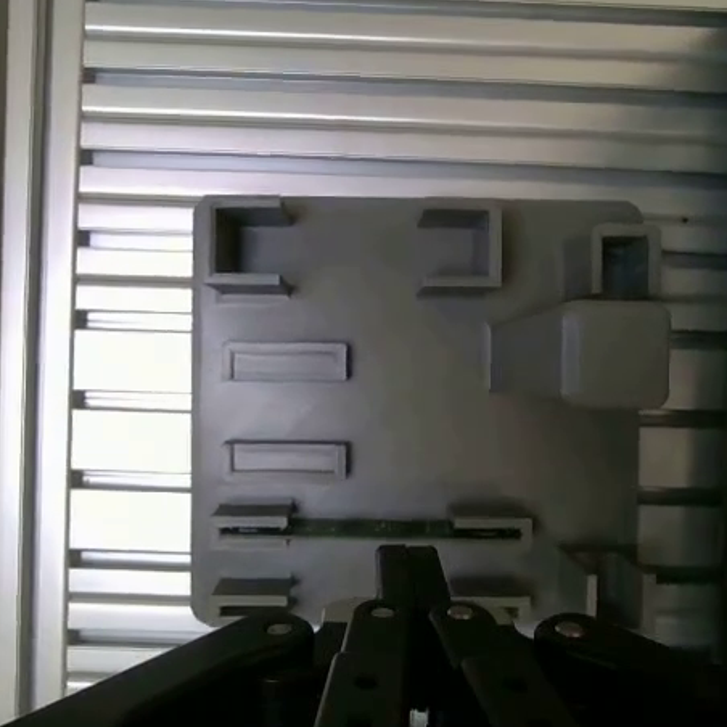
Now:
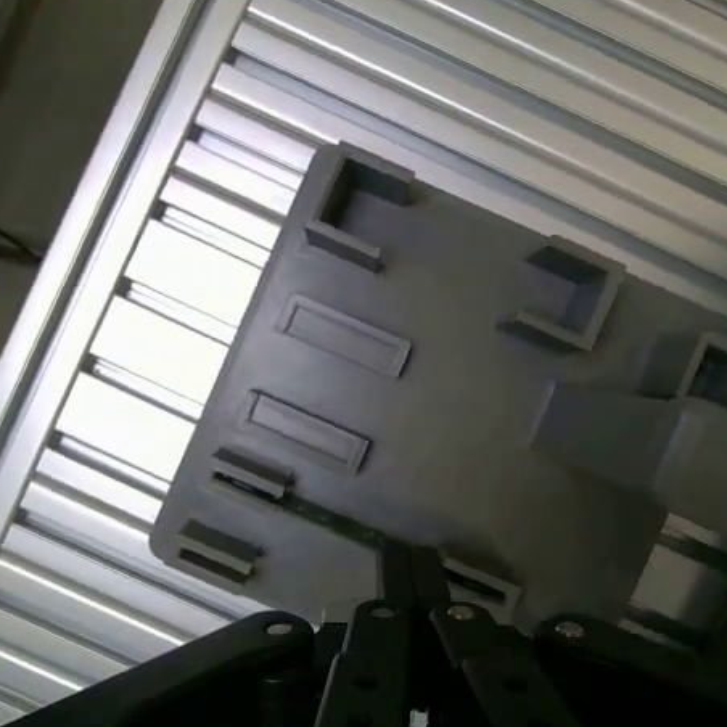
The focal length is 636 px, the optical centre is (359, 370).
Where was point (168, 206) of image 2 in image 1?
[86, 312]
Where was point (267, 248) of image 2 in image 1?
[188, 312]
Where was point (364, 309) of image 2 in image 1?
[294, 330]
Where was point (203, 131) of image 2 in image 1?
[89, 233]
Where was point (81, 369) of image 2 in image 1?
[71, 486]
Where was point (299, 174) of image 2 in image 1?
[189, 235]
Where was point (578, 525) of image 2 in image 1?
[563, 440]
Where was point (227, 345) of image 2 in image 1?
[188, 411]
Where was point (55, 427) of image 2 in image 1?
[70, 545]
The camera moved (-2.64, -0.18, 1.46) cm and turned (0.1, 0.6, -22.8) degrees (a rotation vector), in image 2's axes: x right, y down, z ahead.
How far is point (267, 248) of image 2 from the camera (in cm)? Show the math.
Same point in image 1: (188, 312)
Lens distortion: small
With the camera's turn undone = (188, 312) rotated by (-0.1, -0.6, 22.8) degrees = (217, 250)
Parallax in x = 217 − 267 = -50 px
Pixels from centre = 217 − 359 = -142 px
Depth = (focal length × move right − pixels from centre × move ahead) / parallax = (636 × (-2.64) − (-142) × 1.46) / (-50) = (-1679.04 − (-207.32)) / (-50) = -1471.72 / (-50) = 29.4 cm
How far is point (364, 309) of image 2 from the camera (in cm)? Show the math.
Same point in image 1: (294, 330)
Lens distortion: small
With the camera's turn undone = (294, 330) rotated by (-0.1, -0.6, 22.8) degrees = (308, 308)
Parallax in x = 308 − 364 = -56 px
Pixels from centre = 308 − 359 = -51 px
Depth = (focal length × move right − pixels from centre × move ahead) / parallax = (636 × (-2.64) − (-51) × 1.46) / (-56) = (-1679.04 − (-74.46)) / (-56) = -1604.58 / (-56) = 28.7 cm
